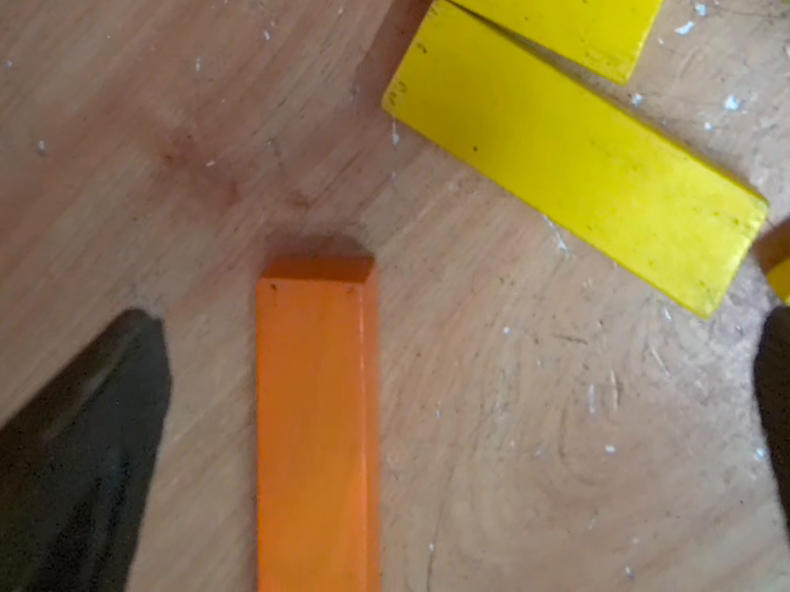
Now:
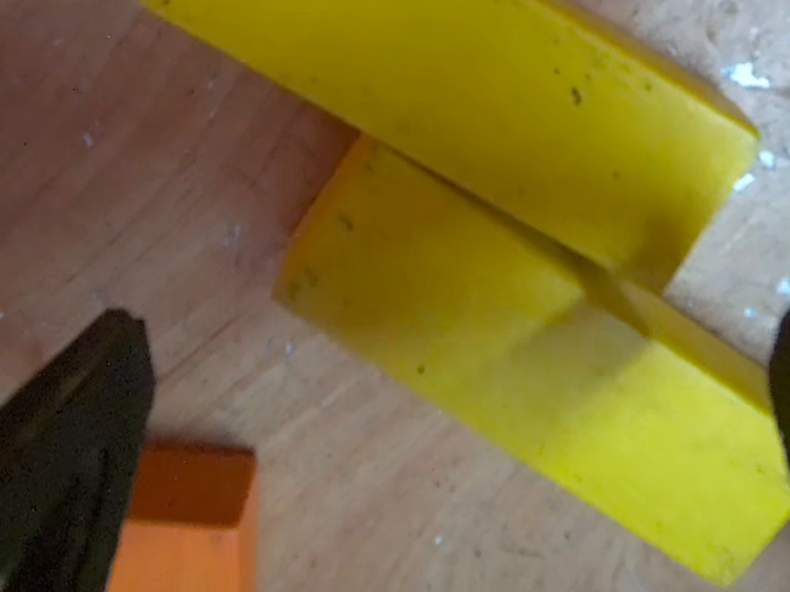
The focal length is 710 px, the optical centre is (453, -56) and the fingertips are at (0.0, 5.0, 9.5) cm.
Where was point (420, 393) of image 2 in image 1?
[476, 171]
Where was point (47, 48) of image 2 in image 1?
out of view
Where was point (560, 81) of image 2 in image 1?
out of view
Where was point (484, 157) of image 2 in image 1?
out of view
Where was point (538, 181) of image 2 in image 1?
[537, 10]
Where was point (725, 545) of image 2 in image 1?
[701, 279]
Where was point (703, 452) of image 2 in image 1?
[673, 201]
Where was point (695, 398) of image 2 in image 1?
[660, 159]
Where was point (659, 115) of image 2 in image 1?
out of view
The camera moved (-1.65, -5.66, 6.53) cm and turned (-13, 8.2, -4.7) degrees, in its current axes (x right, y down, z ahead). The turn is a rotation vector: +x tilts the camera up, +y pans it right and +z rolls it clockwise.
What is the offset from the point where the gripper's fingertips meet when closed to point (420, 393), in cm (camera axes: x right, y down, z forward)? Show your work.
Same point in image 1: (476, 171)
Lens distortion: small
With the camera's turn undone = (476, 171) rotated by (13, -8.2, 4.7) degrees = (363, 1)
Disparity in y = 1 - 393 = -392 px
Pixels from centre = 1 - (-56) = 57 px
Depth = (focal length × move down - pixels from centre × move ahead) / disparity = (710 × (-5.66) - 57 × 6.53) / (-392) = (-4018.6 - 372.21) / (-392) = -4390.81 / (-392) = 11.2 cm
Right of the camera ≈ -0.5 cm
Down from the camera ≈ 6.7 cm
Offset = (right, down, depth) - fingertips = (-0.5, 6.7, 11.2) - (0.0, 5.0, 9.5) = (-0.5, 1.7, 1.7) cm
Between the fingers? no
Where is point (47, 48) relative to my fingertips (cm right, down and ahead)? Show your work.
Same point in image 1: out of view, so can't triangulate
Depth ≈ 11.7 cm
Right of the camera = (x - centre x) × depth / focal length = (47 - 453) × 11.7 / 710 = -6.7 cm
Down from the camera = (y - centre y) × depth / focal length = (48 - (-56)) × 11.7 / 710 = 1.7 cm
Offset = (right, down, depth) - fingertips = (-6.7, 1.7, 11.7) - (0.0, 5.0, 9.5) = (-6.7, -3.3, 2.2) cm
Between the fingers? no
